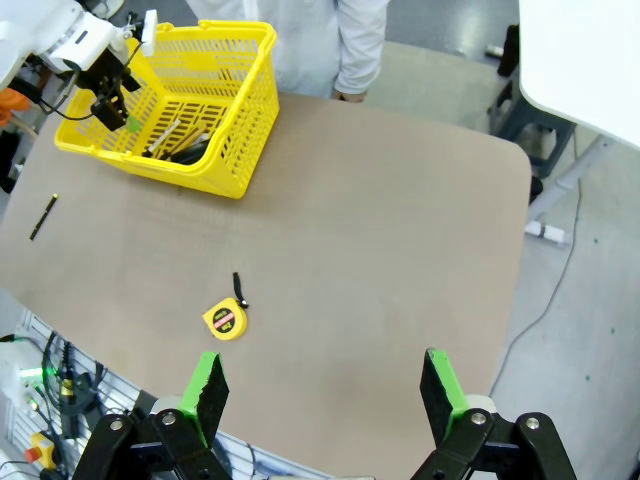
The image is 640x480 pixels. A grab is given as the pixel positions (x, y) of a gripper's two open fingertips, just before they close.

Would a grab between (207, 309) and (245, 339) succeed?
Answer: Yes

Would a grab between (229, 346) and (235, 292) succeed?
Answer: Yes

